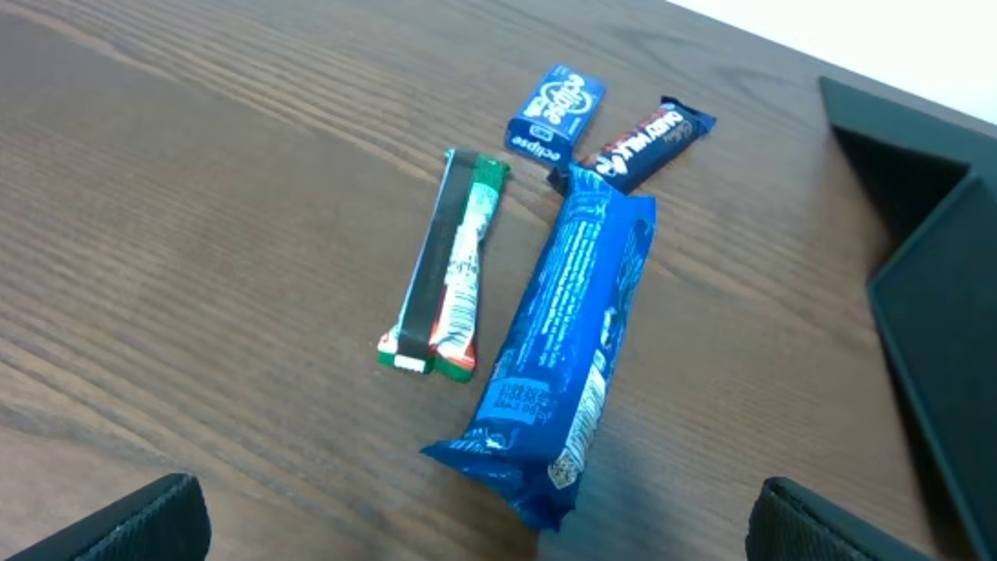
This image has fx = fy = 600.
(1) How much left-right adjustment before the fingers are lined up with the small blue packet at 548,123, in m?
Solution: Best guess: 0.042 m to the right.
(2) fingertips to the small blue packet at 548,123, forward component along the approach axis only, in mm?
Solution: Around 275 mm forward.
